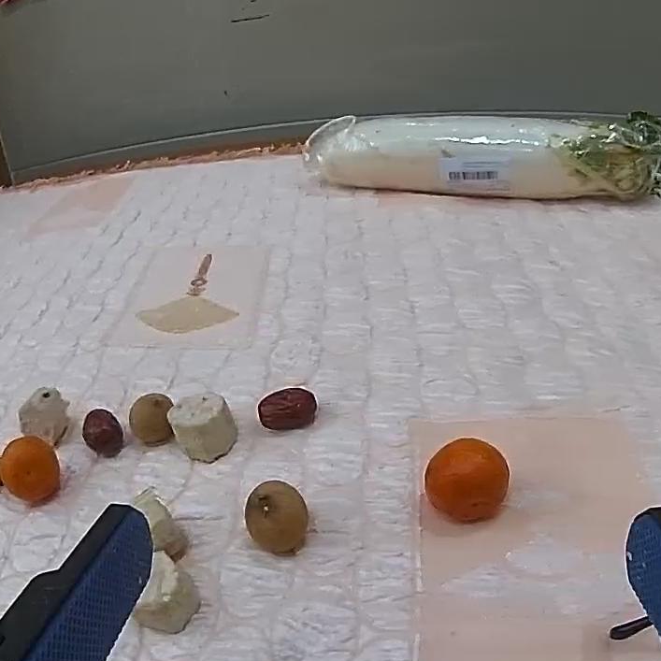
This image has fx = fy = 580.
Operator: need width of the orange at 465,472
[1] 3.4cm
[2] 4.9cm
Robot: 1
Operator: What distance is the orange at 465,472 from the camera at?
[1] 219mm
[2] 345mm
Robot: 1
